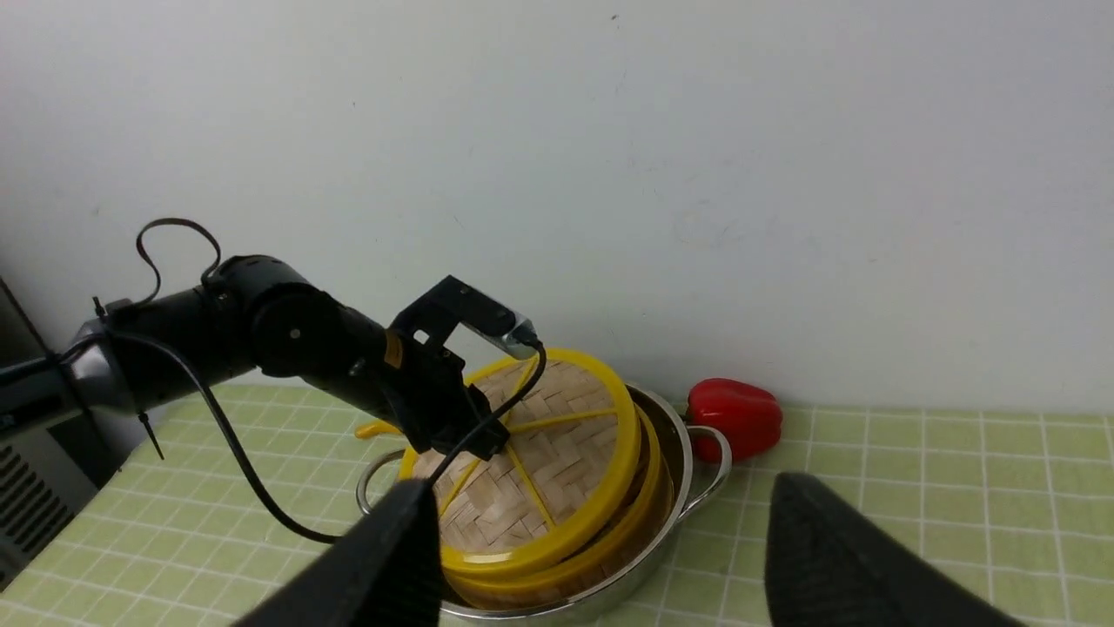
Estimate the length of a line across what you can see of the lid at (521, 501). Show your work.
Actual span ~ 21.0 cm
Edges: (460, 573), (623, 383)
Span in the image = sqrt((623 - 460)**2 + (573 - 383)**2) = 250 px
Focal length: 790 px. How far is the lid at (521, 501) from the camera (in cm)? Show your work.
Distance from the camera = focal length * actual span / span in the image = 790 * 21.0 / 250 = 66.4 cm
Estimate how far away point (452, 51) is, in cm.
64.8
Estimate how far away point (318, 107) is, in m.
0.731
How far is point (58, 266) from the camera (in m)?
1.041
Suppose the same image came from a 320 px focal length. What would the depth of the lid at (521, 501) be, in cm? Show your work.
Distance from the camera = focal length * actual span / span in the image = 320 * 21.0 / 250 = 26.9 cm
